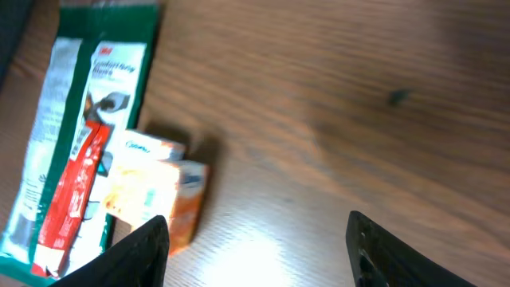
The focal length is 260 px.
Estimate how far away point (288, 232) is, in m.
0.20
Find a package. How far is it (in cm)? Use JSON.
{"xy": [100, 62], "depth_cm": 26.5}
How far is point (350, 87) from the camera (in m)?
0.20
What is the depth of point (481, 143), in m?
0.17
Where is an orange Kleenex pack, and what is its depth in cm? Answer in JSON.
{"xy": [156, 180], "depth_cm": 18.1}
